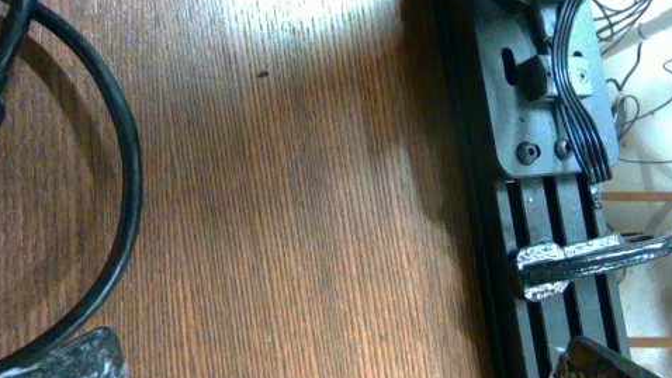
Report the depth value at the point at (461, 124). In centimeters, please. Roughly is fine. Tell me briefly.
The camera is 20 cm from the point at (461, 124).
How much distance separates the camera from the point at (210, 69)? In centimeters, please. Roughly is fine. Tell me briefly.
About 17 cm from the camera.
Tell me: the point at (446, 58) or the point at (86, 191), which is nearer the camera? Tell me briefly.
The point at (86, 191) is nearer the lens.
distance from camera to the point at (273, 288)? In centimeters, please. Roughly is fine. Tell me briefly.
Maybe 17 cm.
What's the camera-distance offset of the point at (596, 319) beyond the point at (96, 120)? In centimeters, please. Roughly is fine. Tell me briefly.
The point at (596, 319) sits 4 cm further back.
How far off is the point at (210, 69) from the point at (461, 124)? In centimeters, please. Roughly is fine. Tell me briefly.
Straight line: 11 cm.
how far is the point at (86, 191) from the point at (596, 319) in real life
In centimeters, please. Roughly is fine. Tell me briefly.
It comes to 21 cm.
